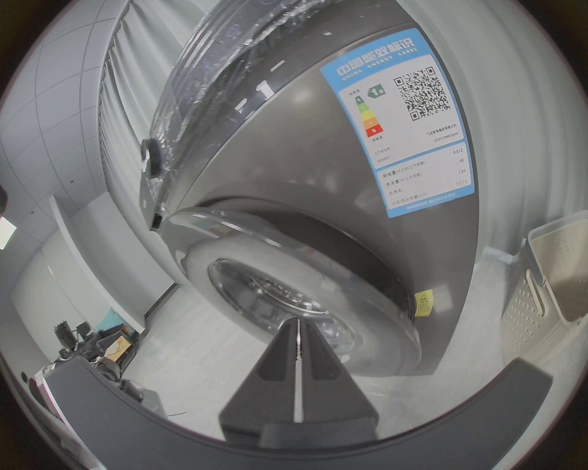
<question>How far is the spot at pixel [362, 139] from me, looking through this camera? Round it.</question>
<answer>9 centimetres.</answer>
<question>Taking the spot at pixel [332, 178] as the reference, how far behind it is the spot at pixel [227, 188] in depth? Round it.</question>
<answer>Around 4 centimetres, I think.</answer>
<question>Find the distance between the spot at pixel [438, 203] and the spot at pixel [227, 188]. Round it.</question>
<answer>roughly 18 centimetres</answer>
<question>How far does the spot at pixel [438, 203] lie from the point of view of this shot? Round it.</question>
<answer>I'd say 9 centimetres.</answer>
